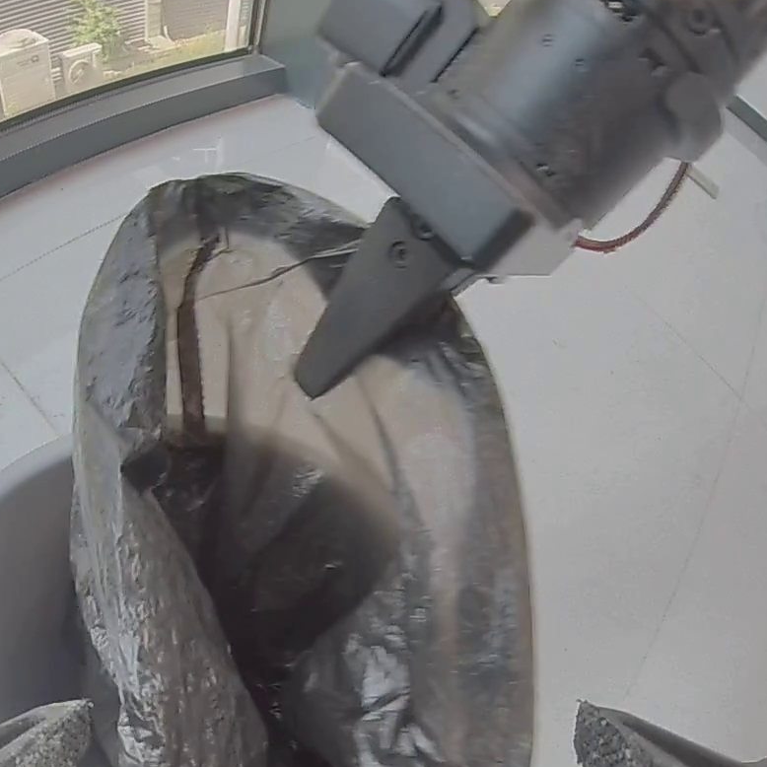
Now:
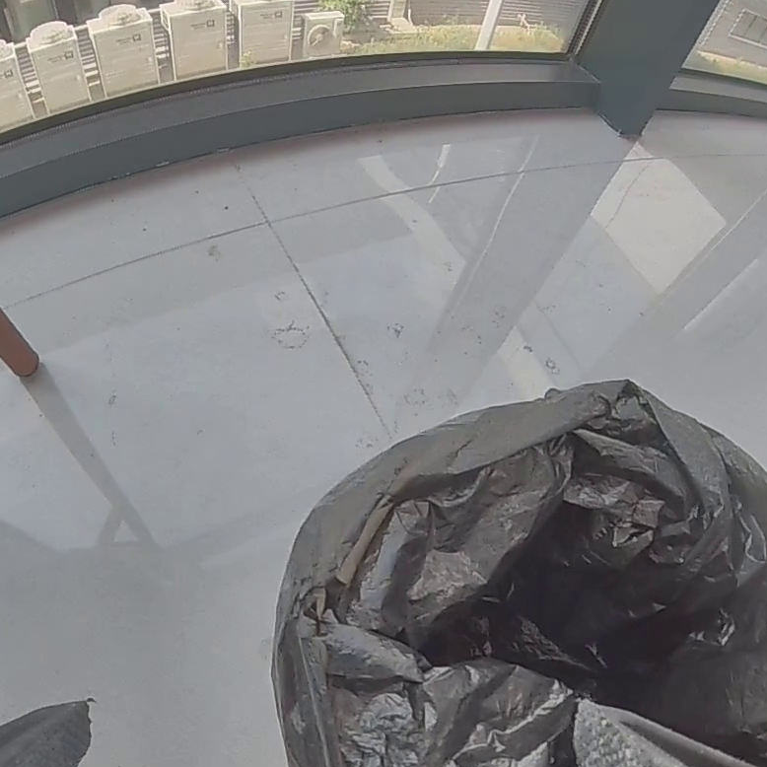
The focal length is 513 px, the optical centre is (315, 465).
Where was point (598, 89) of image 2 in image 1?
[284, 72]
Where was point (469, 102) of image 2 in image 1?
[154, 121]
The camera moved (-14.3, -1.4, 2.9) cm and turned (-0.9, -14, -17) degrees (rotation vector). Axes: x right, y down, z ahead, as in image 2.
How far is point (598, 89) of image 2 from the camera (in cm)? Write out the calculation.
In image 1: (284, 72)
Lens distortion: too large to triangulate
Estimated depth ≈ 68.2 cm
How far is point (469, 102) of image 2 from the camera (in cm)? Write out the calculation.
In image 1: (154, 121)
Lens distortion: too large to triangulate
Estimated depth ≈ 64.3 cm
